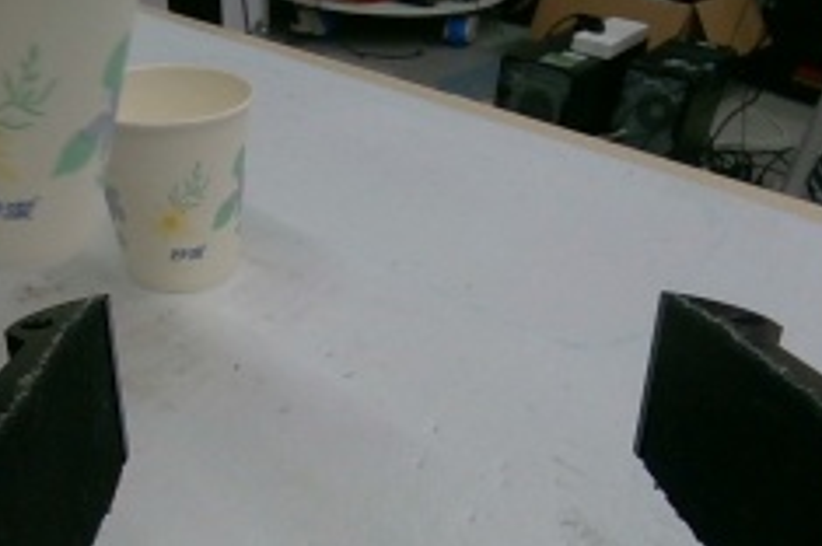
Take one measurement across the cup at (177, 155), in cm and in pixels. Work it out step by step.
True size ≈ 9.7 cm
Edges: (168, 289), (183, 69)
Apparent size = √((183 − 168)² + (289 − 69)²) = 221 px
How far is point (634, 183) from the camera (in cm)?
43.7
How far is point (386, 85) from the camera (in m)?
0.555
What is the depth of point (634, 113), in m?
1.635
